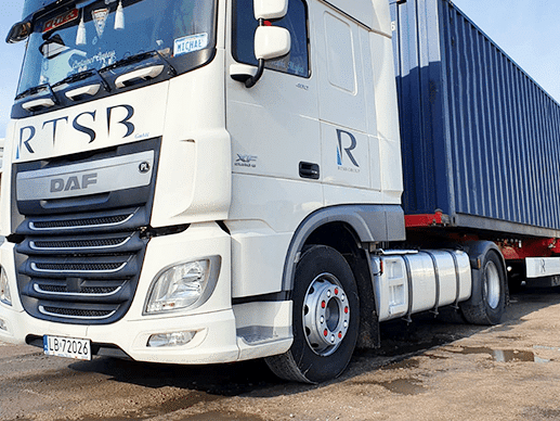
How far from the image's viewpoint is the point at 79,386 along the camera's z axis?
3.99 m

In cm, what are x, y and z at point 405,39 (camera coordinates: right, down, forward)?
(142, -193, 628)

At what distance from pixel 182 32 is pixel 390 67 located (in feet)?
7.16

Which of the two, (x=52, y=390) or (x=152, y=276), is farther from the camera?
(x=52, y=390)

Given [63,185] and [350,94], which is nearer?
[63,185]

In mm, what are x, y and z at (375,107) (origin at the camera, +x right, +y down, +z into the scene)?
(814, -874, 4734)

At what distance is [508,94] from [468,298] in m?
3.21

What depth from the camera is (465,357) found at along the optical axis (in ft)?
16.0

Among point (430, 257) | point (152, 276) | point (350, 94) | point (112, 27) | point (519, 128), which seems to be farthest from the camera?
point (519, 128)

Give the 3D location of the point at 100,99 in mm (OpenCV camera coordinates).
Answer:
(-1154, -713, 3562)

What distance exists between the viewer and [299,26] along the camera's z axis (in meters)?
4.03

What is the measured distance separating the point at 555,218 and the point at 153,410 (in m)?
8.36

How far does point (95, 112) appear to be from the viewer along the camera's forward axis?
3.54m

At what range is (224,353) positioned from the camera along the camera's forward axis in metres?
3.11

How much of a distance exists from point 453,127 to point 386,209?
6.72ft

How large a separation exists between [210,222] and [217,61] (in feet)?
3.22

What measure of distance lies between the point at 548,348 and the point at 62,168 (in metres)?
4.51

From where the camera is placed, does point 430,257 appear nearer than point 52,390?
No

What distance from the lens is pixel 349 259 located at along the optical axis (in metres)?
4.55

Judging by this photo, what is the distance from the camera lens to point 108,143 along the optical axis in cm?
346

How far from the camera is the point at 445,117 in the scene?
6037mm

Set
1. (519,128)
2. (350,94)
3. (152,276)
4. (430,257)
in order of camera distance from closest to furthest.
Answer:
(152,276) < (350,94) < (430,257) < (519,128)

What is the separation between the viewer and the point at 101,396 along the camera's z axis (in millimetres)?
3714
